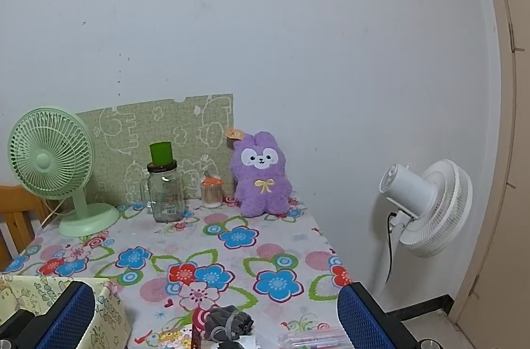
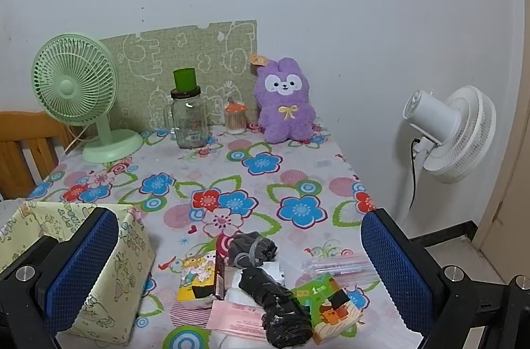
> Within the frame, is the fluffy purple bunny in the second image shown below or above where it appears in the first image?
Above.
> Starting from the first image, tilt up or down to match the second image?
Down.
